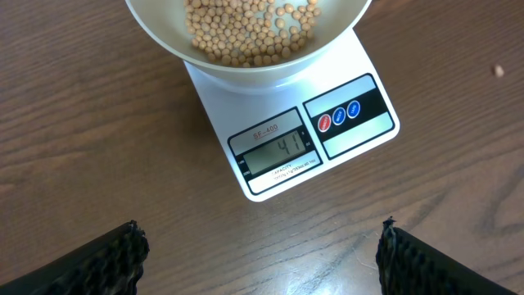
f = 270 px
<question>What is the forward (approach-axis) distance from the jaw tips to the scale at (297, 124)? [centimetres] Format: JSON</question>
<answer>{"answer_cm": 14.7}</answer>
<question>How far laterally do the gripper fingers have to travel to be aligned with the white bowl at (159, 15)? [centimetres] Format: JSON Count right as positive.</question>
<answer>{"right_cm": -7.7}</answer>
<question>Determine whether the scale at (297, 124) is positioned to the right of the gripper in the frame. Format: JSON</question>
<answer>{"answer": true}</answer>
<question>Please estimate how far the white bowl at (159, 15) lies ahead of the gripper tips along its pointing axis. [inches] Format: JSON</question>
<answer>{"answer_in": 5.8}</answer>
